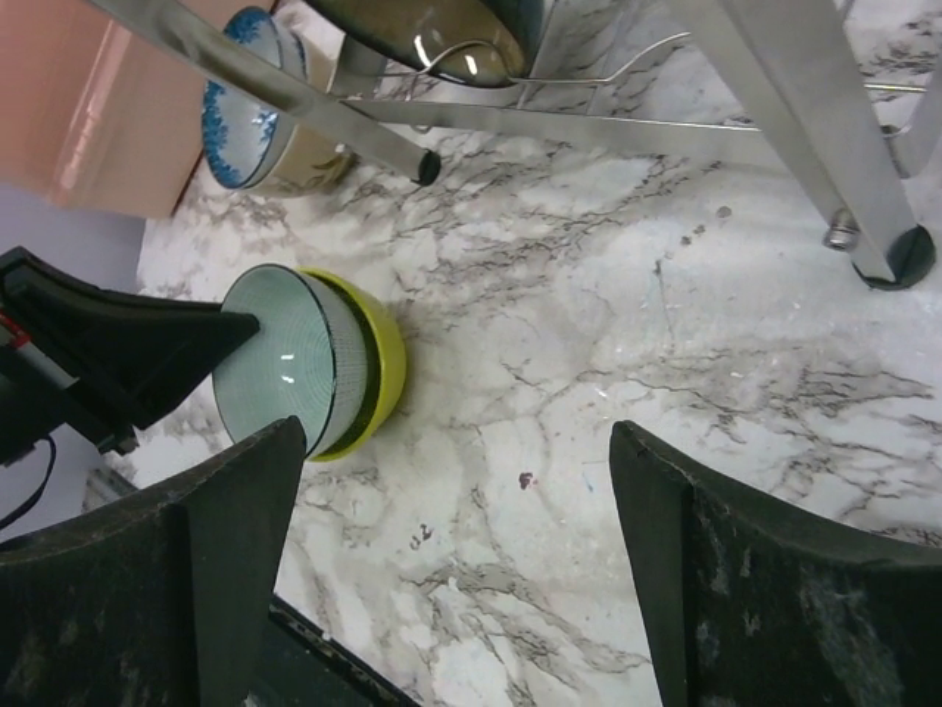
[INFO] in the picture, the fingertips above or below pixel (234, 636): above
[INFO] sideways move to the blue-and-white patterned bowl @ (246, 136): left by 16 centimeters
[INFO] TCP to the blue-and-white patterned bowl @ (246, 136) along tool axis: 31 centimeters
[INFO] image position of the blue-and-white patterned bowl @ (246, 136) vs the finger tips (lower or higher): higher
